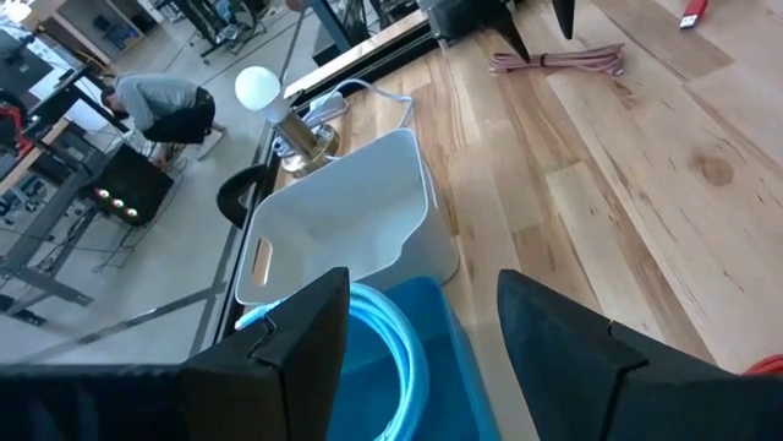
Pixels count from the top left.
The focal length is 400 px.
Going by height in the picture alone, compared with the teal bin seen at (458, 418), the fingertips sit higher.
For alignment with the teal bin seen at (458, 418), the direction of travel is right.
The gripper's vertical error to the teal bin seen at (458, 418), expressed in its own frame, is 16.6 centimeters down.
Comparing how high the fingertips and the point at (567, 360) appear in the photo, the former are higher.
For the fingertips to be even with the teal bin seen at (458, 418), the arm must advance 11.6 centimeters.
